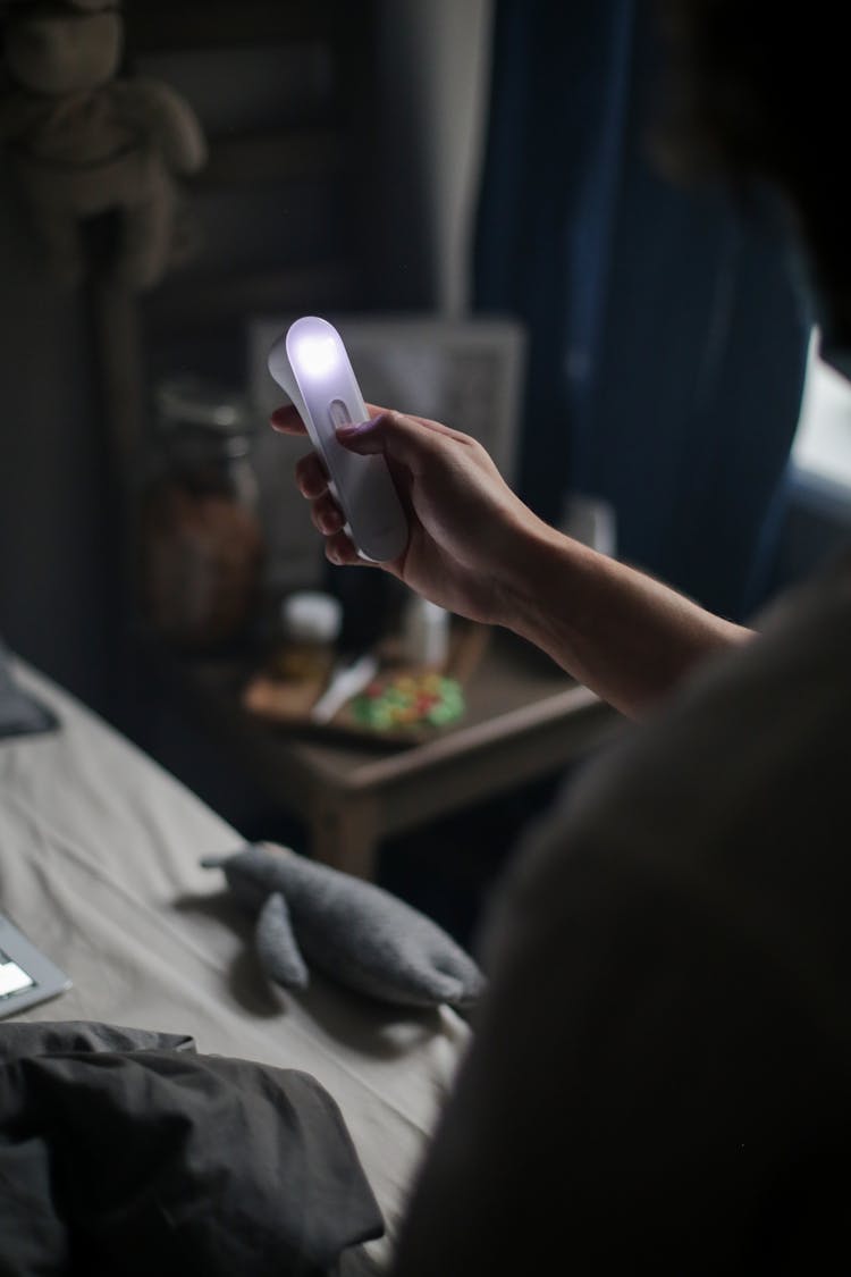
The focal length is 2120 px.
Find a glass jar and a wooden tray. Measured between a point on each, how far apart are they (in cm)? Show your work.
Glass jar: pixel (202, 518), depth ≈ 201.2 cm
Wooden tray: pixel (344, 723), depth ≈ 196.6 cm
Difference in the image plane ≈ 23.6 cm
Depth difference = 201.2 - 196.6 = 4.6 cm
Straight-line distance = √(difference in the image plane² + depth difference²) = √(23.6² + 4.6²) = 24.0 cm
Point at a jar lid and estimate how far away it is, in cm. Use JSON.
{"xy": [203, 405], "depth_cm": 202.3}
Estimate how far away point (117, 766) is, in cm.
178.5
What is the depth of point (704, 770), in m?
1.043
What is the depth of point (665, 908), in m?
1.030
